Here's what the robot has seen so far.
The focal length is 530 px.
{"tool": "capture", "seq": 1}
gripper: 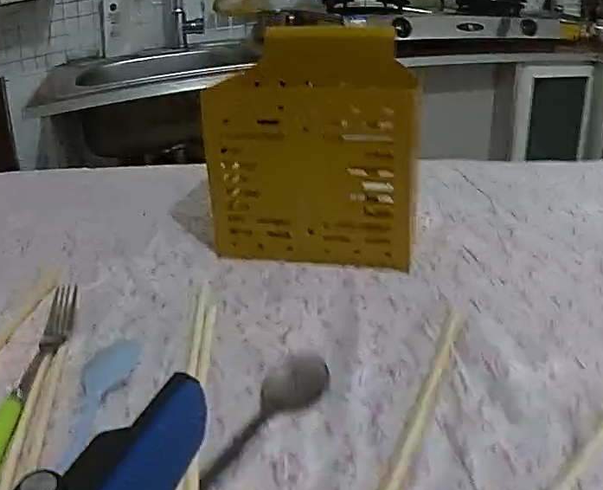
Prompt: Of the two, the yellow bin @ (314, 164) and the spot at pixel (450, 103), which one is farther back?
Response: spot at pixel (450, 103)

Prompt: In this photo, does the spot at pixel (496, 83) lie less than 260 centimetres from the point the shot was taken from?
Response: yep

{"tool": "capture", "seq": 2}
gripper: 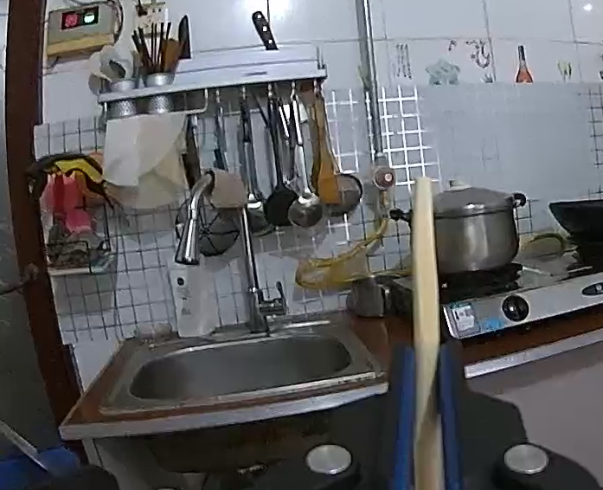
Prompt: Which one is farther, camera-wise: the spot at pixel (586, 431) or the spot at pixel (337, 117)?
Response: spot at pixel (337, 117)

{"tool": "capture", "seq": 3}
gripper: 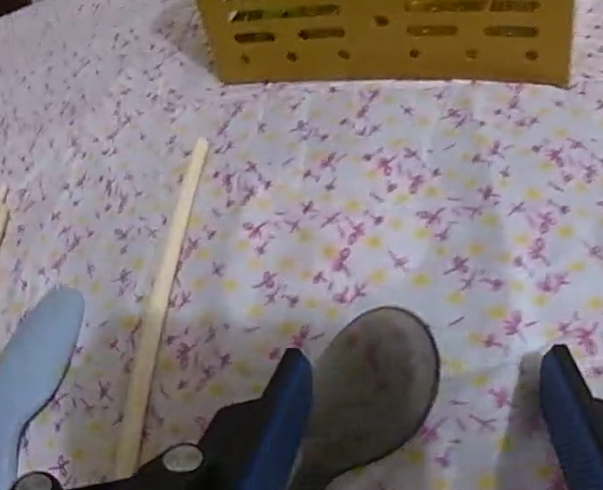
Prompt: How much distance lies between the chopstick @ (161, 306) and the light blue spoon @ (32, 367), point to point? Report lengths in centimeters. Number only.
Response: 5.0

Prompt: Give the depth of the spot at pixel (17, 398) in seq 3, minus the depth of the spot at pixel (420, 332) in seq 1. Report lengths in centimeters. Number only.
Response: -16.6

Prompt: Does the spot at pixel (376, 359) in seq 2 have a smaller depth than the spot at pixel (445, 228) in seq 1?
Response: nope

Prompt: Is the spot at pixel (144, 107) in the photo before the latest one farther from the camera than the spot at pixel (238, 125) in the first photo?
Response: yep

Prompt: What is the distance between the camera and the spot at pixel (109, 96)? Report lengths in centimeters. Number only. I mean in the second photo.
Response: 123.4

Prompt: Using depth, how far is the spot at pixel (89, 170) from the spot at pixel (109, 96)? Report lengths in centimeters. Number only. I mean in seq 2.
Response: 19.5

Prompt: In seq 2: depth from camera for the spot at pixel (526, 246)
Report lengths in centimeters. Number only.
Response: 141.2

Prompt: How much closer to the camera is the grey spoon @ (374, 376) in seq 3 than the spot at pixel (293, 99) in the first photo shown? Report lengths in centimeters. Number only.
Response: 21.9

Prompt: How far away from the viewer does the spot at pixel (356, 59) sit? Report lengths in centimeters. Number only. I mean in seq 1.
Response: 39.3

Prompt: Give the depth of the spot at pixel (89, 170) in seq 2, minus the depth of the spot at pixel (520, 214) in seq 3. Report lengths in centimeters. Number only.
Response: 103.5

